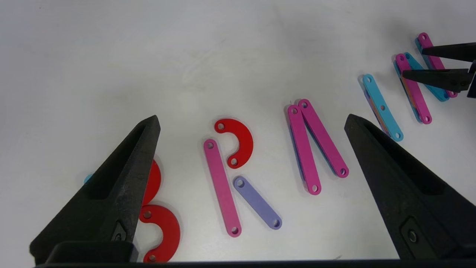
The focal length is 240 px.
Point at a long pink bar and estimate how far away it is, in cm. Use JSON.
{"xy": [296, 121], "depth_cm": 34.3}
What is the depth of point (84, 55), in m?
0.30
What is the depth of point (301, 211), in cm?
33.4
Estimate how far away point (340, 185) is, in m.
0.35
